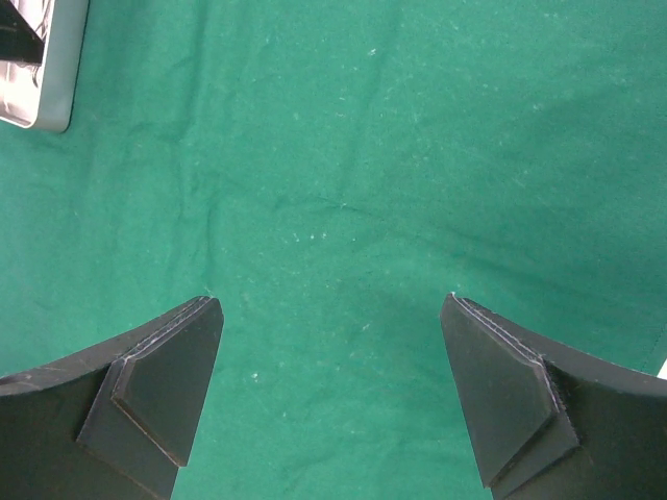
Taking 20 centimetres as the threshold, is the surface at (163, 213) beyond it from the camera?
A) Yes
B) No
A

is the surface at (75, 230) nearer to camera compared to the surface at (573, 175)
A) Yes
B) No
B

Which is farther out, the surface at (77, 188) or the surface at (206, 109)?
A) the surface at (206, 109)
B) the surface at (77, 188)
B

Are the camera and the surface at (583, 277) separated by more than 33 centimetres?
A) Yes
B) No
B

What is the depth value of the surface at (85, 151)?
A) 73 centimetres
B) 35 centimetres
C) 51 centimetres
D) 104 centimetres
B

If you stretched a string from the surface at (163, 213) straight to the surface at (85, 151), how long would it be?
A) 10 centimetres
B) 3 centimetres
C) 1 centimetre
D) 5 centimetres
A

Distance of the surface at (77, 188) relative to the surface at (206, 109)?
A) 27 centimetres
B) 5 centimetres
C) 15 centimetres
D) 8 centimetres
C

